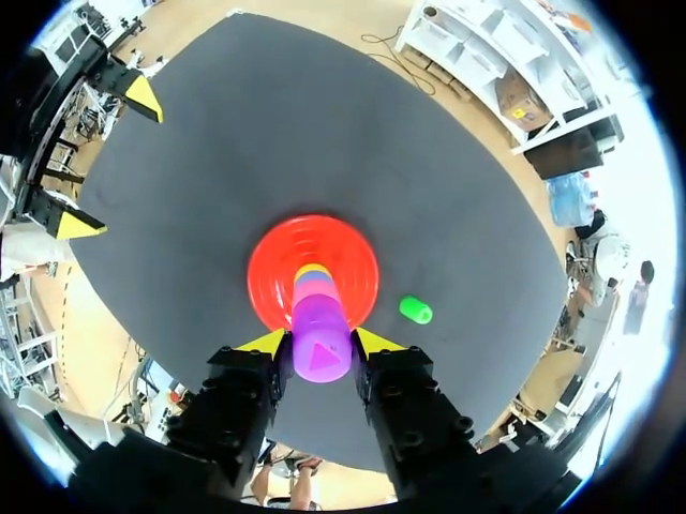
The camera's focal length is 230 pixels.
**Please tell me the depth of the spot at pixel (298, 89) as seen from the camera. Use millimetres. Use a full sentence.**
The distance from the camera to the spot at pixel (298, 89) is 290 mm.

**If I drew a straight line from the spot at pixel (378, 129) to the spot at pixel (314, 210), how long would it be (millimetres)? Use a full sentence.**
Measured in 3D, the distance from the spot at pixel (378, 129) to the spot at pixel (314, 210) is 162 mm.

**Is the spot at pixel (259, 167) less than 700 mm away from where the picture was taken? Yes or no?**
Yes.

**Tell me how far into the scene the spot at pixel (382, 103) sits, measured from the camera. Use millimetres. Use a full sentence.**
The range from the camera to the spot at pixel (382, 103) is 303 mm.

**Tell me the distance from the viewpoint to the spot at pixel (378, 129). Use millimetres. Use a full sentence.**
From the viewpoint of this photo, the spot at pixel (378, 129) is 304 mm away.

